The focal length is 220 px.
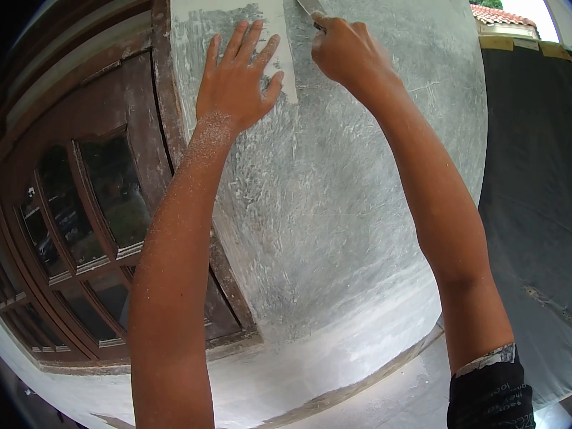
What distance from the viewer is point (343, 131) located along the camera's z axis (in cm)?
34.5

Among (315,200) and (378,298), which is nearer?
(315,200)

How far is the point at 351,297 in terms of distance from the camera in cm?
51.8

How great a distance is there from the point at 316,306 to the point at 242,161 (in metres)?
0.366

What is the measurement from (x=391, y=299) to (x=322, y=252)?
1.209ft

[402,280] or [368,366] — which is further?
[368,366]

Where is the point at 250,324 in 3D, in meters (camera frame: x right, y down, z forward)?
(-0.090, 0.266, 0.482)

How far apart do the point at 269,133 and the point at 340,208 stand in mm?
192

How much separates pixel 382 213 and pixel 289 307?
290 millimetres

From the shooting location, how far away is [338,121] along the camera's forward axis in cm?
33.4

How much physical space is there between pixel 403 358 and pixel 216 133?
1.568 metres

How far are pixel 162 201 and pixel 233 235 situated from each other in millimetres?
175

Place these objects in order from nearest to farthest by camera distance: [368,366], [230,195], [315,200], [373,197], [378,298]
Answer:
[230,195] < [315,200] < [373,197] < [378,298] < [368,366]

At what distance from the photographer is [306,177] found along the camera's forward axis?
1.161 ft

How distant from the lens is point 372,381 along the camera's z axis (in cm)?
106.9

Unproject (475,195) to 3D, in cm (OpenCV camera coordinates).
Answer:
(70.0, -7.8, 58.6)

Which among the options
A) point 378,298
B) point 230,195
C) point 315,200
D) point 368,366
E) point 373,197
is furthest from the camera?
point 368,366

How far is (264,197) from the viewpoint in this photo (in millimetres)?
342

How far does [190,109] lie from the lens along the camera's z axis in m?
0.255

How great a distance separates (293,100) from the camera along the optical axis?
29.7cm

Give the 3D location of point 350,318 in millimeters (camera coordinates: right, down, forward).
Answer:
(182, 298, 559)

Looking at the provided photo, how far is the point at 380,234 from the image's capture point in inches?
18.35

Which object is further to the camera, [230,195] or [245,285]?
[245,285]
